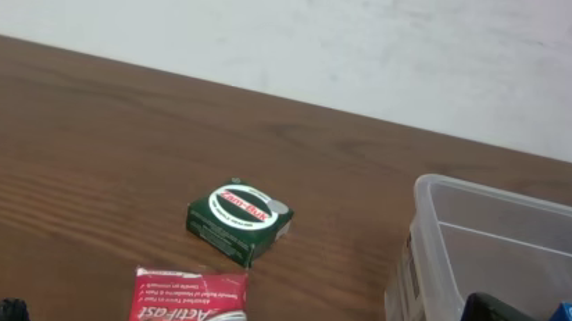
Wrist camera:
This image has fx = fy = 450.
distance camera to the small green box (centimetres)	34.3
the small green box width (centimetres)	6.2
